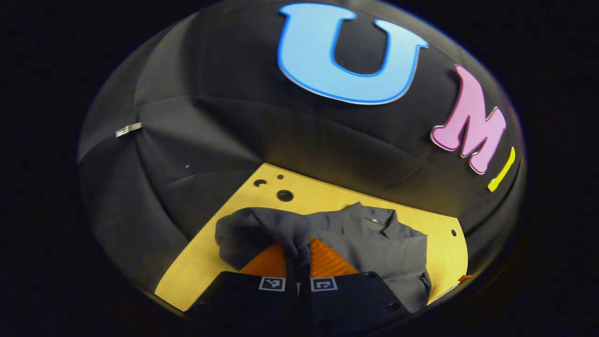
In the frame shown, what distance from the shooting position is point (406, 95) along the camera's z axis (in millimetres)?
216

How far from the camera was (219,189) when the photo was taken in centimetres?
59.2

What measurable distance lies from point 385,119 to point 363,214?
32.0 centimetres

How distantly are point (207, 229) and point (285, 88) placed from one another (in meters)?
0.436

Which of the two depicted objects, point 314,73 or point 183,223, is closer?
point 314,73

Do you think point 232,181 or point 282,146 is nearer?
point 282,146

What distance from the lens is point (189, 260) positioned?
0.215m

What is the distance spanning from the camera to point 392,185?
43.0 centimetres

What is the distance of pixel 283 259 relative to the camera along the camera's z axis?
0.099 metres

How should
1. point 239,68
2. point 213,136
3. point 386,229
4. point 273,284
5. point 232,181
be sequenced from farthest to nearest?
point 232,181 → point 213,136 → point 386,229 → point 239,68 → point 273,284

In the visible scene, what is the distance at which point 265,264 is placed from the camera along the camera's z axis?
0.088m

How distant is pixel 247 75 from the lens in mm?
291

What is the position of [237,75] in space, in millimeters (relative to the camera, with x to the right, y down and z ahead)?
(-165, -293, 295)

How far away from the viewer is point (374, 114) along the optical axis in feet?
0.921

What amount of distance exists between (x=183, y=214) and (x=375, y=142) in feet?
2.580

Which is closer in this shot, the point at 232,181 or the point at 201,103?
the point at 201,103

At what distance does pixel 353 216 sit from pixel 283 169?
12.75 inches

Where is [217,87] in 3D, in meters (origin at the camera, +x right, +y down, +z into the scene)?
(-0.244, -0.288, 0.332)

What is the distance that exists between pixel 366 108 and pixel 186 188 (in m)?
0.691

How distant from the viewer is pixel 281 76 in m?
0.279

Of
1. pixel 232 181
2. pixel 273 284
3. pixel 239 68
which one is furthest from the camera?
pixel 232 181

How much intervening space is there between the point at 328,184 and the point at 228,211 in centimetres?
36.6

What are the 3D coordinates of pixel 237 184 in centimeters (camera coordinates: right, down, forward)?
(-27.5, 6.3, 62.1)
